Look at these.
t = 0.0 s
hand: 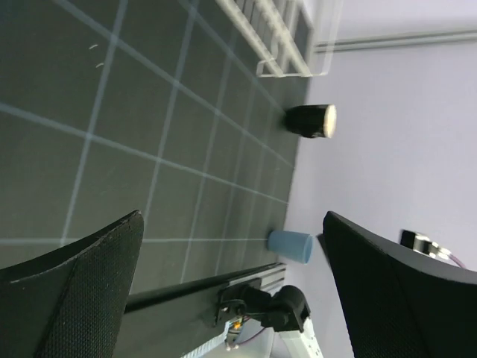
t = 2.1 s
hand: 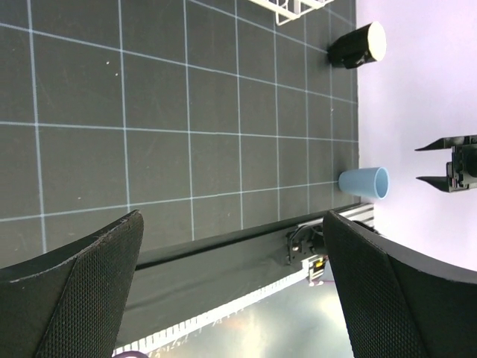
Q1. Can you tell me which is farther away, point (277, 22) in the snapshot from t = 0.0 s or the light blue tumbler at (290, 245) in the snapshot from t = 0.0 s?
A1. The light blue tumbler at (290, 245) in the snapshot from t = 0.0 s.

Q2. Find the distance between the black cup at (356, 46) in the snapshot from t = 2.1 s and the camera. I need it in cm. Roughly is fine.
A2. 66 cm.

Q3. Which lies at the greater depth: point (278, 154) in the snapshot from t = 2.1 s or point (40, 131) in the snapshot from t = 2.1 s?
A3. Point (278, 154) in the snapshot from t = 2.1 s.

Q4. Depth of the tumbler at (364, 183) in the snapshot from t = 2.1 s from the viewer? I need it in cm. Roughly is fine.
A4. 71 cm.

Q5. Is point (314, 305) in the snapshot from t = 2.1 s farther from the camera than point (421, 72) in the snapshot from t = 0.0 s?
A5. No.

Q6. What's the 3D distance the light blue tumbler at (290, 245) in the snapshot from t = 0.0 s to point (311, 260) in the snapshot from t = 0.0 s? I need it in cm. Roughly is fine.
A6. 21 cm.

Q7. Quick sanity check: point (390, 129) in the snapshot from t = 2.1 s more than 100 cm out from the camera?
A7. No.

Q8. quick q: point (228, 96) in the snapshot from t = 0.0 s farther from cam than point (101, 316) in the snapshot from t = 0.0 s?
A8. Yes.

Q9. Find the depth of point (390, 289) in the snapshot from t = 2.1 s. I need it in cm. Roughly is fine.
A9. 9 cm.

